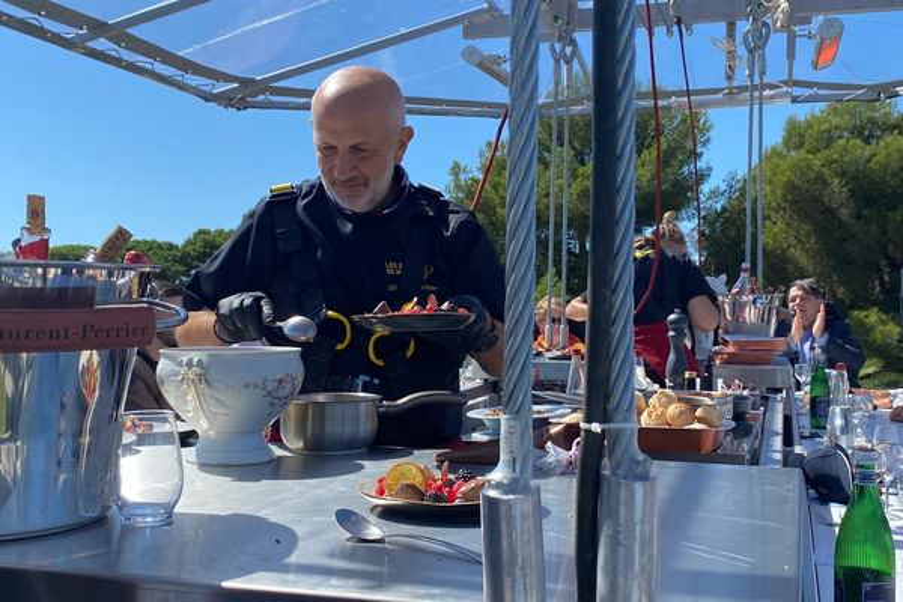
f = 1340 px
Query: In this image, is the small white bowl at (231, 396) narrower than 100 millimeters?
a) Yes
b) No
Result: b)
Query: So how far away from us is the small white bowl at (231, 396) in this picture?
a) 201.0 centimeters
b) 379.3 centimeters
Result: a)
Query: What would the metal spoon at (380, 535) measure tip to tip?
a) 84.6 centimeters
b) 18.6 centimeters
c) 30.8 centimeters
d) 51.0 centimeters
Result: b)
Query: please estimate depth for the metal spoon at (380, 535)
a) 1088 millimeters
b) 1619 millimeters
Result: b)
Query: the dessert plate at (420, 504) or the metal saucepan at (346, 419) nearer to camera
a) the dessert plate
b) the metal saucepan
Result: a)
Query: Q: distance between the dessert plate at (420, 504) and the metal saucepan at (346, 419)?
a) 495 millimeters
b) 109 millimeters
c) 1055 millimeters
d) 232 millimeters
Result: a)
